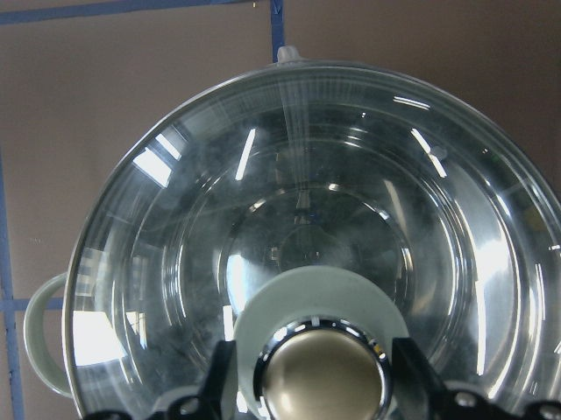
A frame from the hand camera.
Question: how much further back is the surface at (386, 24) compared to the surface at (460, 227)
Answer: 7.8 centimetres

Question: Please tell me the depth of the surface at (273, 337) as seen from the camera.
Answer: 13.7 centimetres

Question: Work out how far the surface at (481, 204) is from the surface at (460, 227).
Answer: 2.8 centimetres

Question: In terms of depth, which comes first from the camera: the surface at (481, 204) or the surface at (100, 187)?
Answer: the surface at (481, 204)

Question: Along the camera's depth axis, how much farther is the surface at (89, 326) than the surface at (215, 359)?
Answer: 6.2 centimetres

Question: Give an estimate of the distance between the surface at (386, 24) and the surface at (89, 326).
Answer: 28.5 centimetres

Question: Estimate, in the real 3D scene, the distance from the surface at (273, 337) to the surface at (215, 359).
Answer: 2.1 centimetres

